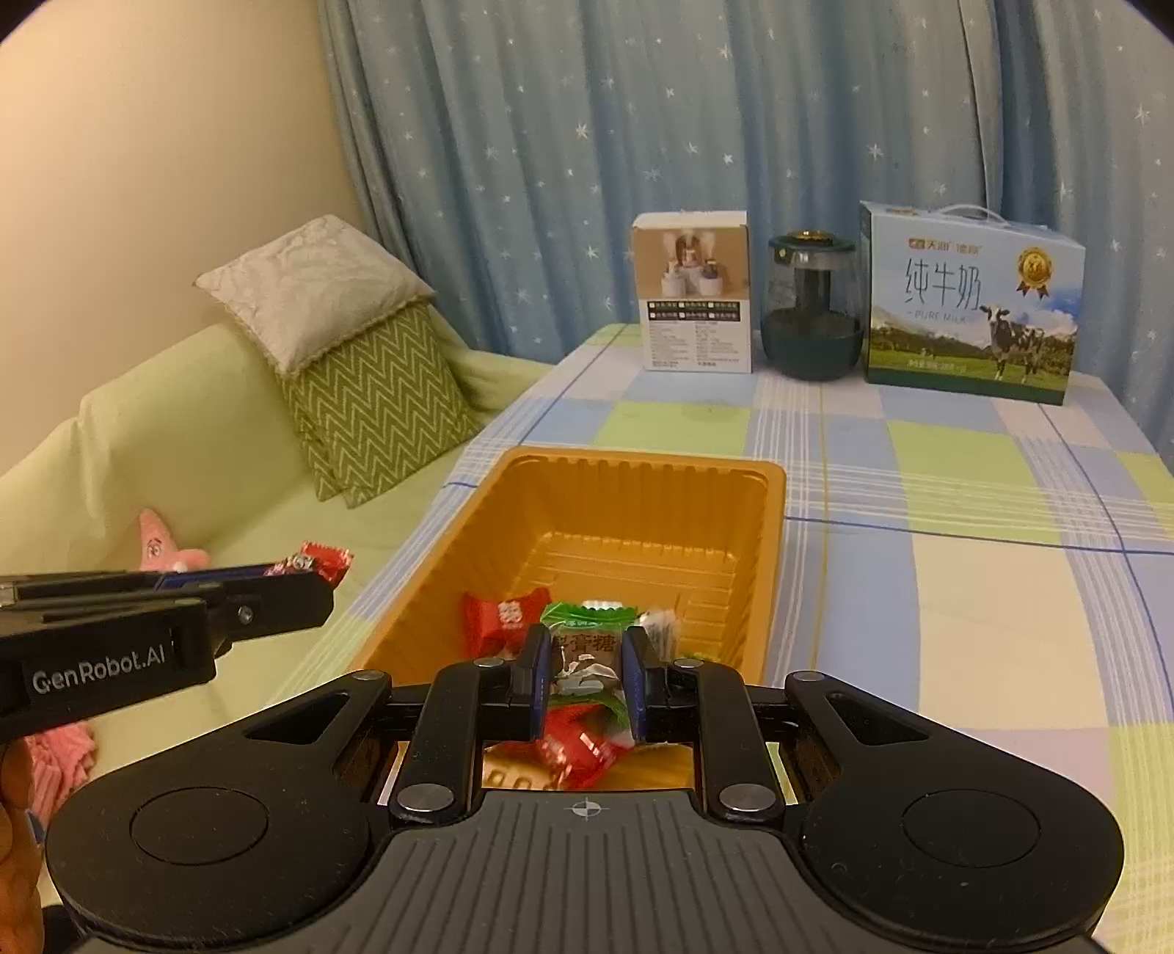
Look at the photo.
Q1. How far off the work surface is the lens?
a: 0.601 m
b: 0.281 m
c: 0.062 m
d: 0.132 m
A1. b

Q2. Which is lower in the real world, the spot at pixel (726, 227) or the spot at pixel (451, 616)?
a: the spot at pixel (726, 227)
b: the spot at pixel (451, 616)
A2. b

